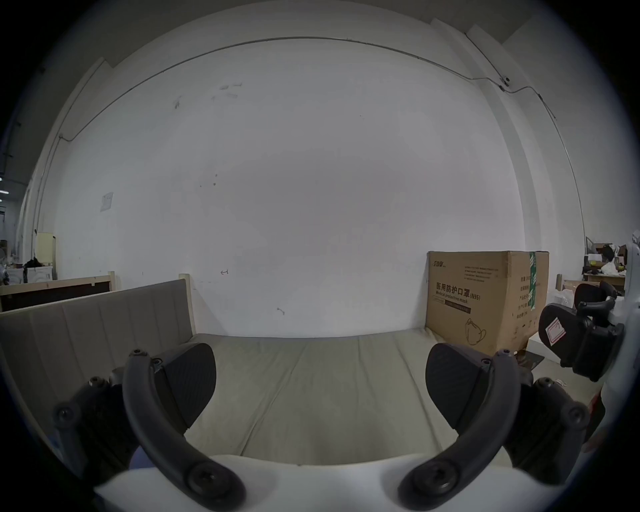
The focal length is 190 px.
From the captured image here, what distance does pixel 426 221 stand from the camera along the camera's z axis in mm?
1084

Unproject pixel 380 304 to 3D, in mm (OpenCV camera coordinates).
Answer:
(360, 286, 1072)

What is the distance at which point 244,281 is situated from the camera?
1.029m

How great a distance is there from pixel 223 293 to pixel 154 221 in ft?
2.486

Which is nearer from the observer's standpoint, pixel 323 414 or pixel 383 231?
pixel 323 414

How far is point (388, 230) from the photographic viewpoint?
1071 millimetres

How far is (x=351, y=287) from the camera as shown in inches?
41.75

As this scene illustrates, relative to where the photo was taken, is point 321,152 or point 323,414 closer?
point 323,414

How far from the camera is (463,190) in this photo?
109.3 cm

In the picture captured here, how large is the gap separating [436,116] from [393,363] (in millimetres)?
1785

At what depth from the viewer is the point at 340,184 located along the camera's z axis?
1.052 m

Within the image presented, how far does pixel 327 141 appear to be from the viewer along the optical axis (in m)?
1.046

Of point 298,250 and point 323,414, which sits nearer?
point 323,414

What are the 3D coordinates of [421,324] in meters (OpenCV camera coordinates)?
(0.669, 0.447, 1.091)

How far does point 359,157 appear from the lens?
1056 mm

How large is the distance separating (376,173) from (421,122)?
670 mm

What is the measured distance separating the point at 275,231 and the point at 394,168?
83.7cm

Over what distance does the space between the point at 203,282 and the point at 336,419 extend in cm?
101.7

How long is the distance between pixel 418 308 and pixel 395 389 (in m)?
0.682

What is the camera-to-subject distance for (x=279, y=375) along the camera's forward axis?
2.139 ft

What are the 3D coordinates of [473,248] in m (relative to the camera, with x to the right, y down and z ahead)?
(1.122, -0.062, 1.099)
